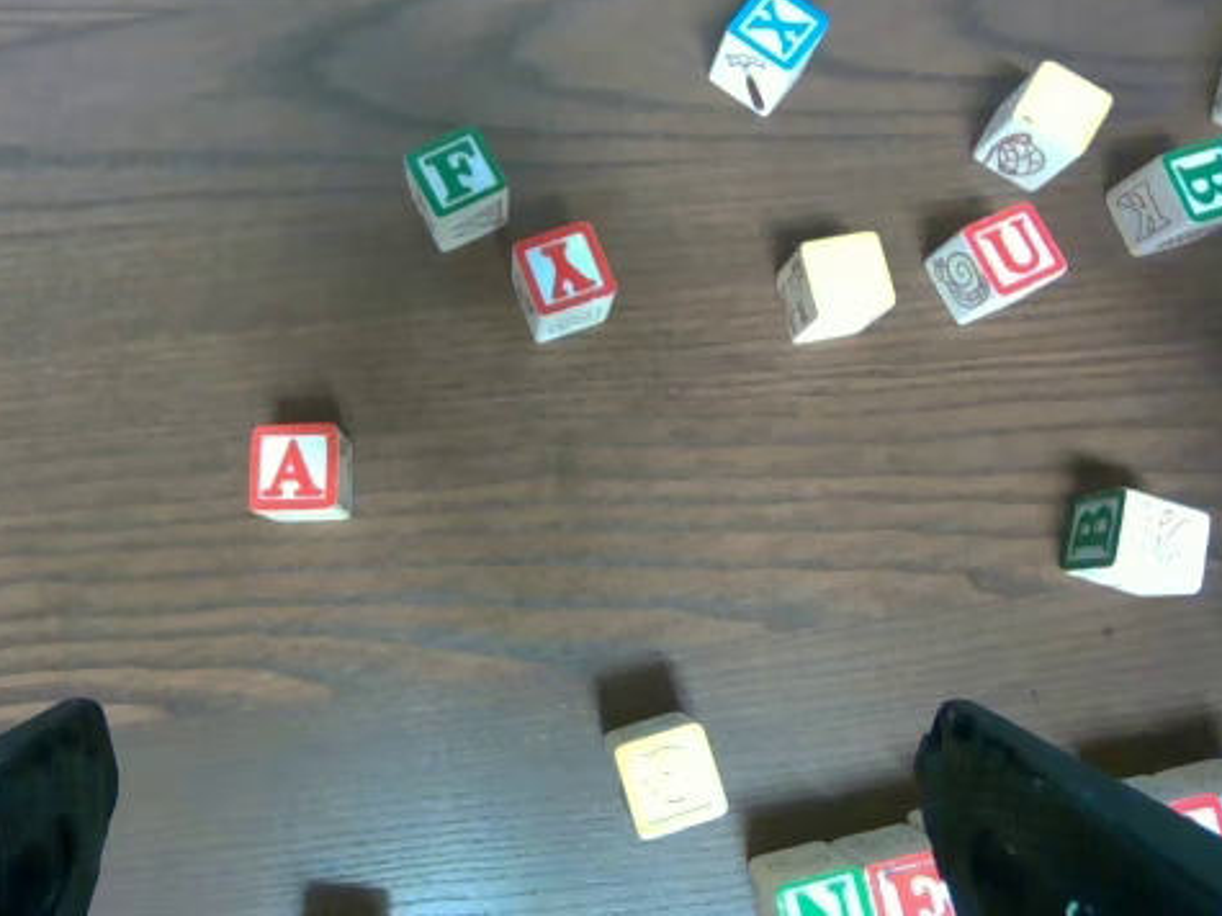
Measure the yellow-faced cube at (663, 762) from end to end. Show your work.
Real size ≈ 3.4 cm
Edges: (650, 722), (685, 827)
Size in the image = √((685 - 650)² + (827 - 722)²) = 111 px
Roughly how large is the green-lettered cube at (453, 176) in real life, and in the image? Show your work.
Real size ≈ 4.0 cm
Edges: (435, 140), (482, 234)
Size in the image = √((482 - 435)² + (234 - 140)²) = 105 px
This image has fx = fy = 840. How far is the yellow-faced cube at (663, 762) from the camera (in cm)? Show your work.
Distance = focal length · real size / size in the image = 840 · 3.4 / 111 = 25.7 cm
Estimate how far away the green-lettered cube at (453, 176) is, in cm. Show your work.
Distance = focal length · real size / size in the image = 840 · 4.0 / 105 = 32.0 cm
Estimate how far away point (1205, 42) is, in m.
0.360
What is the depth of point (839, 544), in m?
0.317
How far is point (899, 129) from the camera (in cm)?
35.1
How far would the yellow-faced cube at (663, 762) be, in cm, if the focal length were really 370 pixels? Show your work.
Distance = focal length · real size / size in the image = 370 · 3.4 / 111 = 11.3 cm
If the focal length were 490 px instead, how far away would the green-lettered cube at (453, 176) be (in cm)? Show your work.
Distance = focal length · real size / size in the image = 490 · 4.0 / 105 = 18.7 cm
